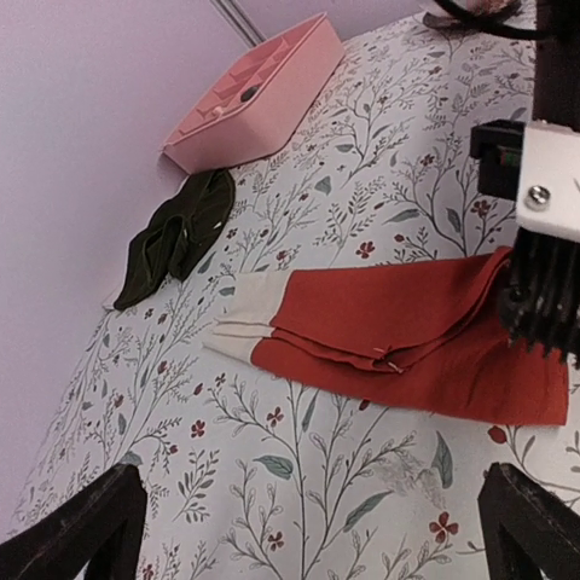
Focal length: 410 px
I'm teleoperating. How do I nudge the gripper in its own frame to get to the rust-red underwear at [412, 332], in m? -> Right: 0.059 m, down: 0.043 m and forward: 0.143 m
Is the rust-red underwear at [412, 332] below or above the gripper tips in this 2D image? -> Above
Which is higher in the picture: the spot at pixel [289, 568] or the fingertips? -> The fingertips
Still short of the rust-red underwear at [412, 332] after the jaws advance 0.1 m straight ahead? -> Yes
